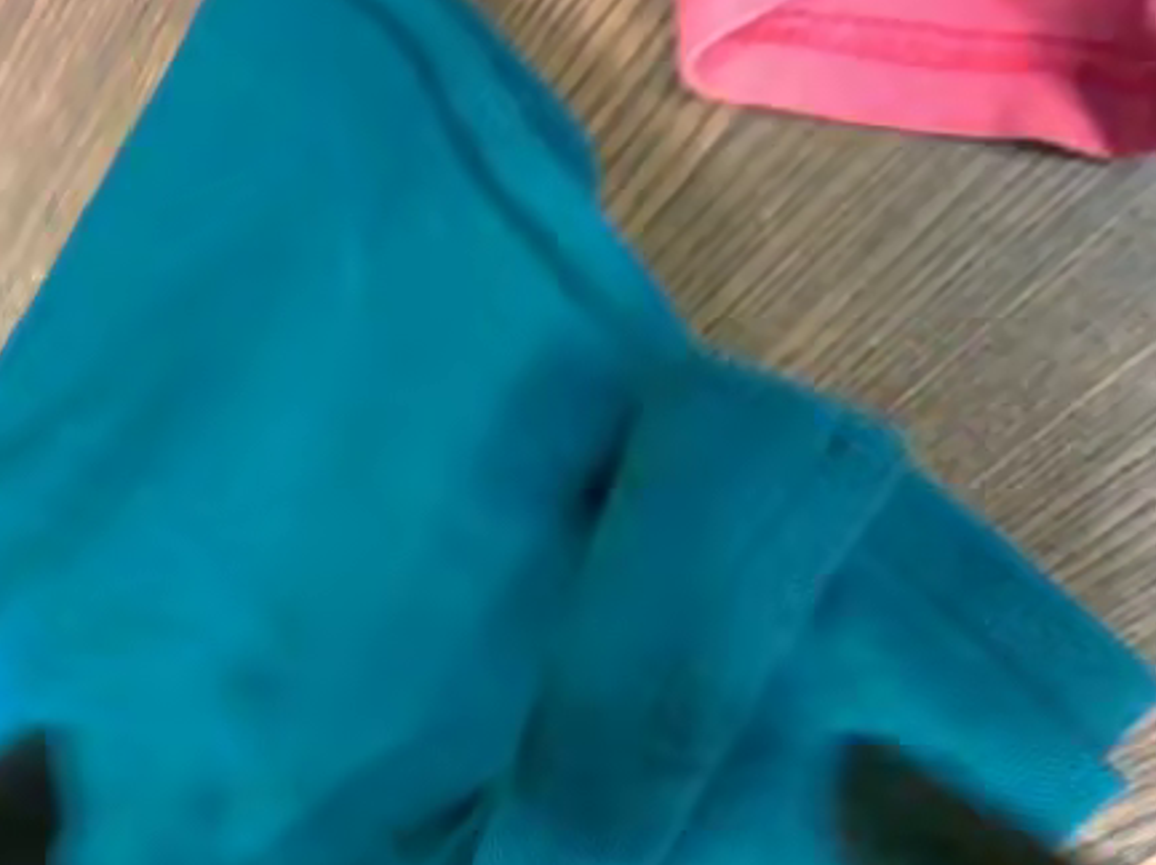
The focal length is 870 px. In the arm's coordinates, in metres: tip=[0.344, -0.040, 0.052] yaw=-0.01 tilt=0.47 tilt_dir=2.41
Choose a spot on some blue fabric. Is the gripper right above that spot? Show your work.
Blue fabric: pixel (447, 586)
Where the gripper would land: (577, 631)
Offset right in the image: about -0.025 m
Offset up in the image: about 0.003 m
Image right, in the arm's axes = (cos(yaw), sin(yaw)) = (cos(-0.01), sin(-0.01)) = (1.000, -0.010)
Image up, in the arm's axes = (-sin(yaw), cos(yaw)) = (0.010, 1.000)
Move = offset right * image right + offset up * image up = -0.025 * (1.000, -0.010) + 0.003 * (0.010, 1.000) = (-0.025, 0.003) m
New position = tip + move = (0.344, -0.040) + (-0.025, 0.003) = (0.319, -0.037) m
Distance to move = sqrt((-0.025)^2 + 0.003^2) = 0.025 m
Lined up (within 0.02 m)? 0.025 >= 0.02, so no
